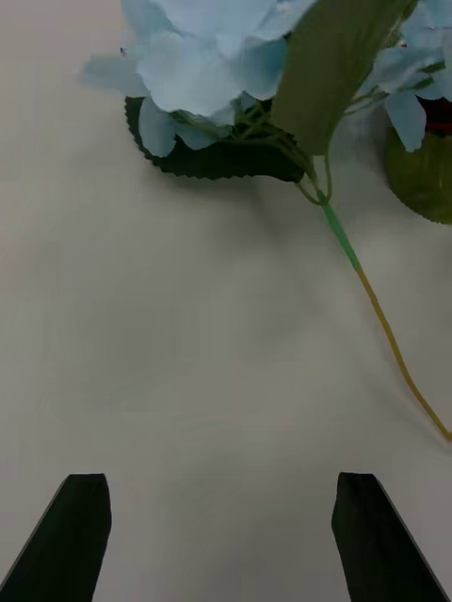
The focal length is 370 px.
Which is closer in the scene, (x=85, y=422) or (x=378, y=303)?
(x=85, y=422)

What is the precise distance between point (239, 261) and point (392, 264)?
96mm

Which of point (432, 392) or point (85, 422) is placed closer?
point (85, 422)

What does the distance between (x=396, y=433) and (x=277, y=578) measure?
0.321 ft

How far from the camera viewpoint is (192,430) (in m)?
0.183

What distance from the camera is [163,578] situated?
0.169 meters

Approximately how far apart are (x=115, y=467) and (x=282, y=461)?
0.083 metres

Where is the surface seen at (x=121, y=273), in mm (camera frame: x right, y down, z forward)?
(-52, -14, 188)

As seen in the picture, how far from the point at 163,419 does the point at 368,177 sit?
0.189 metres

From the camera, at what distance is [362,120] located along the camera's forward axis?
0.237 meters

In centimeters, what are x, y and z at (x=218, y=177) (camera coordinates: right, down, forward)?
(-0.3, -6.6, 19.6)

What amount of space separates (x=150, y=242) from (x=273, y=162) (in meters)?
0.076

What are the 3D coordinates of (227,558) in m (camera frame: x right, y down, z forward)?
(0.002, 0.124, 0.176)

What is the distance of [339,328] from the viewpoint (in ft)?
0.686

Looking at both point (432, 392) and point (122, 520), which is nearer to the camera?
point (122, 520)

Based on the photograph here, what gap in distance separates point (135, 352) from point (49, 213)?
0.272 ft

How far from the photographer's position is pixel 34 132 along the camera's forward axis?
190 mm

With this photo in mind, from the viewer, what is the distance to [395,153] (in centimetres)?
22.5

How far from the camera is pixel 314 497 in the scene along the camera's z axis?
7.49 inches

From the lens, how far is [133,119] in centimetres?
19.9

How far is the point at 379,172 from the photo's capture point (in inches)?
9.19
